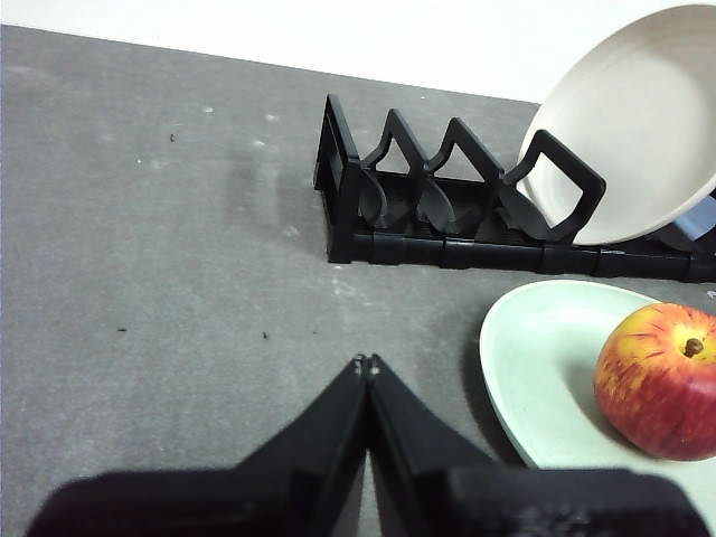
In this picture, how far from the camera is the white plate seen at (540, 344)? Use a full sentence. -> The depth of the white plate seen at (540, 344) is 317 millimeters.
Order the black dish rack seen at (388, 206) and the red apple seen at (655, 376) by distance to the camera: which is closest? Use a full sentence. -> Depth-wise, of the black dish rack seen at (388, 206) and the red apple seen at (655, 376), the nearer is the red apple.
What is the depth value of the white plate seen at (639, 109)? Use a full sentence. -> The distance between the lens and the white plate seen at (639, 109) is 416 millimeters.
